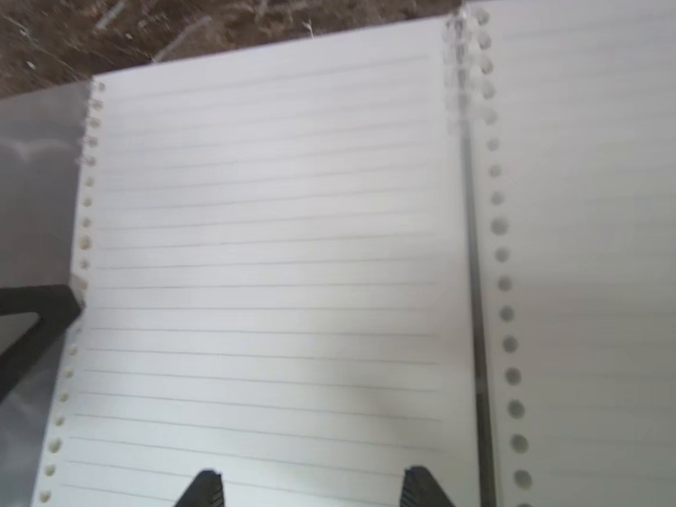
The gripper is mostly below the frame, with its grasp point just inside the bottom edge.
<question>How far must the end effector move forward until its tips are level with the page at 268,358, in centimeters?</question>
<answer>approx. 6.3 cm</answer>
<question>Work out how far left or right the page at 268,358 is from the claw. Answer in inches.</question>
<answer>left by 0.7 in</answer>
